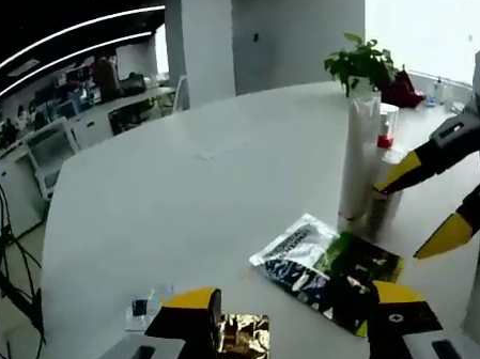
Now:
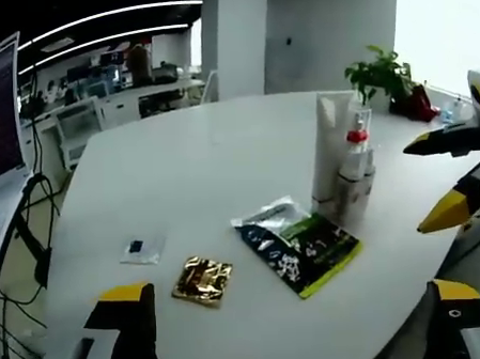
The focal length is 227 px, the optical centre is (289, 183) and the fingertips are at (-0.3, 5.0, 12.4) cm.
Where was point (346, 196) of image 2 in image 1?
[383, 210]
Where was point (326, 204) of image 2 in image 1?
[357, 221]
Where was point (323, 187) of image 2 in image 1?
[354, 203]
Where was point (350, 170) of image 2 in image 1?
[383, 181]
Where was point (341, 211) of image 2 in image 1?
[375, 226]
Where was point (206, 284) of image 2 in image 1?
[244, 346]
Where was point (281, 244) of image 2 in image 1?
[318, 278]
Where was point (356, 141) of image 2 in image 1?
[386, 147]
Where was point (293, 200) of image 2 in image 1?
[315, 219]
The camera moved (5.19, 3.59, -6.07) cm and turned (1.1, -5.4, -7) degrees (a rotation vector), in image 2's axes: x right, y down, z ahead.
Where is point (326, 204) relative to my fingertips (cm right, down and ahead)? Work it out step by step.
Same point in image 1: (357, 221)
Lens distortion: small
Without the rotation = (357, 221) rotated by (-1.1, 5.4, 7) degrees = (376, 236)
Disparity in x = 376 - 326 = 50 px
Pixels from centre = 376 - 289 = 87 px
Depth = (focal length · move right - pixels from centre · move ahead) / disparity = (227 · 5.19 - 87 · (-6.07)) / 50 = (1178.13 - (-528.09)) / 50 = 1706.22 / 50 = 34.1 cm
Right of the camera ≈ 5.7 cm
Down from the camera ≈ 3.3 cm
From the fingertips = (right, down, depth) - fingertips = (5.7, 3.3, 34.1) - (-0.3, 5.0, 12.4) = (6.0, -1.7, 21.7) cm
Between the fingers? no
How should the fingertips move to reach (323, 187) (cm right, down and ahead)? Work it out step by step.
Same point in image 1: (354, 203)
Lens distortion: small
Without the rotation = (354, 203) rotated by (-1.1, 5.4, 7) degrees = (375, 217)
Disparity in x = 375 - 323 = 52 px
Pixels from centre = 375 - 289 = 86 px
Depth = (focal length · move right - pixels from centre · move ahead) / disparity = (227 · 5.19 - 86 · (-6.07)) / 52 = (1178.13 - (-522.02)) / 52 = 1700.15 / 52 = 32.7 cm
Right of the camera = (x - centre x) · depth / focal length = (323 - 289) · 32.7 / 227 = 4.9 cm
Down from the camera = (y - centre y) · depth / focal length = (187 - 183) · 32.7 / 227 = 0.6 cm
From the fingertips = (right, down, depth) - fingertips = (4.9, 0.6, 32.7) - (-0.3, 5.0, 12.4) = (5.2, -4.4, 20.3) cm
Between the fingers? no
